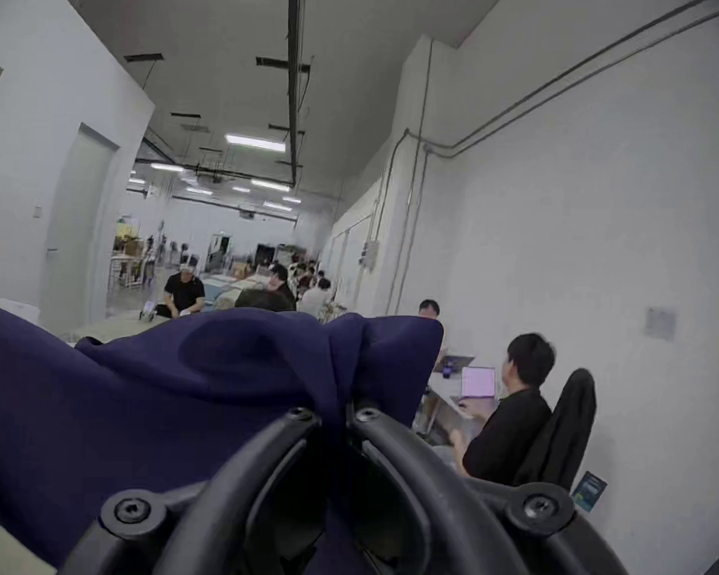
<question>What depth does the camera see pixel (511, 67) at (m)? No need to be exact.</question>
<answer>2.0 m.</answer>
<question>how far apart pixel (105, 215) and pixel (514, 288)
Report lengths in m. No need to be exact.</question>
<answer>4.7 m.</answer>
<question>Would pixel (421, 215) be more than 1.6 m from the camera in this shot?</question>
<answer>Yep.</answer>
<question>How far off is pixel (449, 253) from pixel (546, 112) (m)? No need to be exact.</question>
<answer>1.7 m.</answer>
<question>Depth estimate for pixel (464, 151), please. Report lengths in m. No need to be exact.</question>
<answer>2.9 m.</answer>
